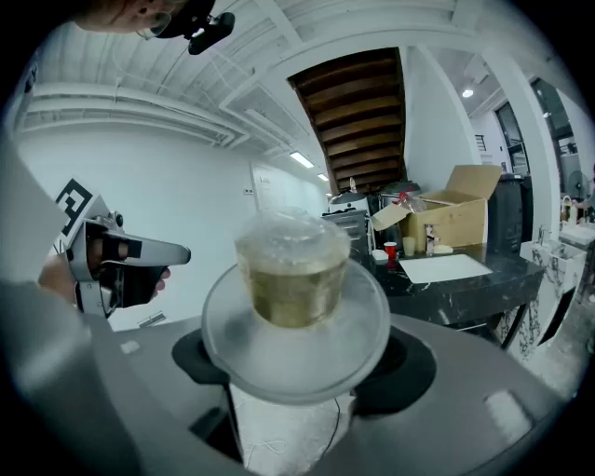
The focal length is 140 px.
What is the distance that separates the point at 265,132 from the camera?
1.896m

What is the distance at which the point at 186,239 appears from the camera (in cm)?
139.9

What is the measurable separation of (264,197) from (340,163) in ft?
5.171

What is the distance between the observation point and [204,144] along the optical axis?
5.252 feet

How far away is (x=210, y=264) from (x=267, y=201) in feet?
5.517

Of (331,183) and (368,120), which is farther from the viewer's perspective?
(331,183)

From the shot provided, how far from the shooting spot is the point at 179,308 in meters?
1.192

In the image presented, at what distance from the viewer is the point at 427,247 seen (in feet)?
2.217

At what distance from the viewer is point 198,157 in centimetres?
154.0

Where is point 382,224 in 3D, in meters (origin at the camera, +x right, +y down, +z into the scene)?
(0.572, -0.088, 0.869)

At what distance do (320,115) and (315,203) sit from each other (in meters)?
3.808

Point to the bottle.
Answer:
(294, 291)

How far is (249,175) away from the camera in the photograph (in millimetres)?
2409

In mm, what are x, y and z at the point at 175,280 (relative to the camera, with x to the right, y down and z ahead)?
(-1328, 468, 1223)

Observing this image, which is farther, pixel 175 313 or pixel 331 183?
pixel 331 183

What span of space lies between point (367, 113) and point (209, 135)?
2.213 m

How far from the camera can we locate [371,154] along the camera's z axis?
6.518 ft

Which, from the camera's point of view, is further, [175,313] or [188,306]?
[188,306]
